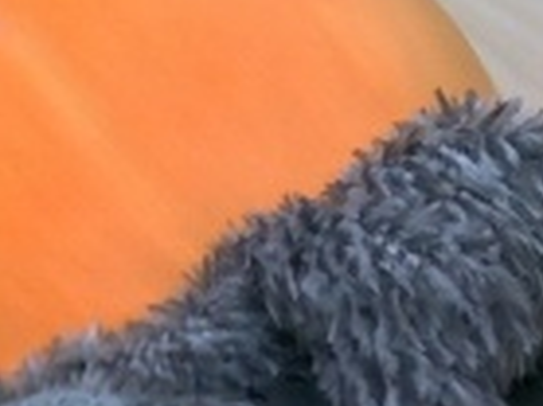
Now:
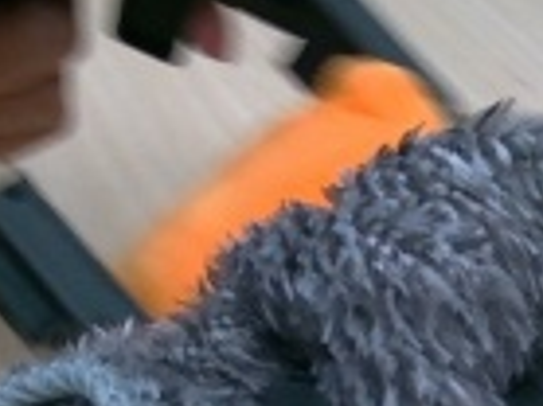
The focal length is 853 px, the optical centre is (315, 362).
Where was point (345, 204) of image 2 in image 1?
moved
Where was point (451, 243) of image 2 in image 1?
moved
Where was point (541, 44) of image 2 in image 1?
out of view
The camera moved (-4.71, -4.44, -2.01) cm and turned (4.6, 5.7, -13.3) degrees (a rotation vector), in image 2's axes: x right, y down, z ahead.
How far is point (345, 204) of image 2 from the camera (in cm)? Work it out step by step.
Match in image 1: it moved, so can't triangulate
Estimated depth ≈ 9.0 cm
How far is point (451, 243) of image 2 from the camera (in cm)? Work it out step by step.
Match in image 1: it moved, so can't triangulate
Estimated depth ≈ 8.4 cm
